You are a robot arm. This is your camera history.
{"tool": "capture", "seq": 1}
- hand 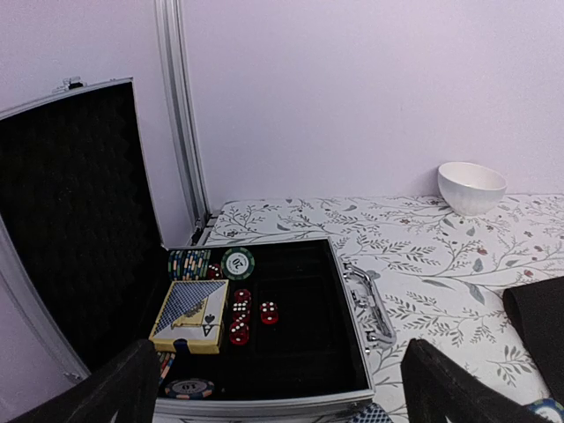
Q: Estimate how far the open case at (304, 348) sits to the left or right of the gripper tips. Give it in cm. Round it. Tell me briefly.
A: About 2 cm right.
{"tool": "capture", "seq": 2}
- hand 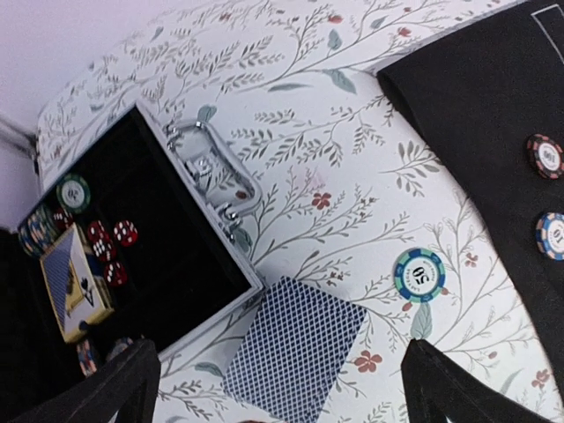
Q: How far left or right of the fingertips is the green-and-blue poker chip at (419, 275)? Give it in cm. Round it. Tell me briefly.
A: 10 cm right.
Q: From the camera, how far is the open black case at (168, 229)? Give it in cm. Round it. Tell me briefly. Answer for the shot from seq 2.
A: I'd estimate 23 cm.
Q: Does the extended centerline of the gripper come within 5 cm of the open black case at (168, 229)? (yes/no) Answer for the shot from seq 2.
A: no
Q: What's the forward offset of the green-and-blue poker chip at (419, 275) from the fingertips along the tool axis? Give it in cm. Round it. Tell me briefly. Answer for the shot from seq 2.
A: Roughly 10 cm ahead of the tips.
